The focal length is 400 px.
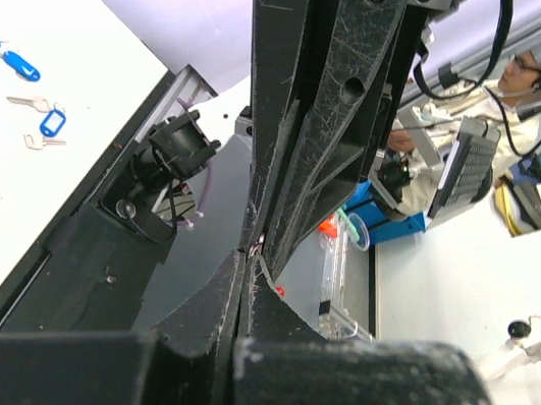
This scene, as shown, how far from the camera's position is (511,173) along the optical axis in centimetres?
260.3

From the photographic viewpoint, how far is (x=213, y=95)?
2.758ft

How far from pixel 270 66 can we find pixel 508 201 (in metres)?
2.71

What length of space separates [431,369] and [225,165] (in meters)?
0.76

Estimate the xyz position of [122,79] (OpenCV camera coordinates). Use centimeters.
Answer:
(-24.5, -20.3, 66.0)

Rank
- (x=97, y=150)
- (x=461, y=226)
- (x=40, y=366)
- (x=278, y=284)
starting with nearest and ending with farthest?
(x=40, y=366)
(x=97, y=150)
(x=278, y=284)
(x=461, y=226)

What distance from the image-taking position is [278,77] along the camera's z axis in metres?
0.15

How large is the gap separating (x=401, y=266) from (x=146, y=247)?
8.053 feet

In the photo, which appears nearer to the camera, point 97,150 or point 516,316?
point 97,150

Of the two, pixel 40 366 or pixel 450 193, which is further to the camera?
pixel 450 193

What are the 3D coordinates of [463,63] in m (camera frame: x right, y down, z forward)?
(0.327, -0.236, 0.691)

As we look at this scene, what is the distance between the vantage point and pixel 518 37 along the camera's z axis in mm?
638

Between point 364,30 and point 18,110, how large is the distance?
506 millimetres

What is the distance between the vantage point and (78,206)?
1.703ft

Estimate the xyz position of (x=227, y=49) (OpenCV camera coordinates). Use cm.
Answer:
(-8.3, -29.5, 77.7)

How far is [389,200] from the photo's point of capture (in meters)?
1.50

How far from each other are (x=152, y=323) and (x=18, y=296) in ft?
0.56

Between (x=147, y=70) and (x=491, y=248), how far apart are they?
2.33 meters

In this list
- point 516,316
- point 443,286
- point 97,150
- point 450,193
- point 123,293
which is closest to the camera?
point 123,293

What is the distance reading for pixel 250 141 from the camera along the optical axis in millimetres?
880

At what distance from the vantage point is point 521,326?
2.770ft

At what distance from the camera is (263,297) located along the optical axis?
0.10 metres

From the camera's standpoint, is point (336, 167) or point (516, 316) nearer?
point (336, 167)
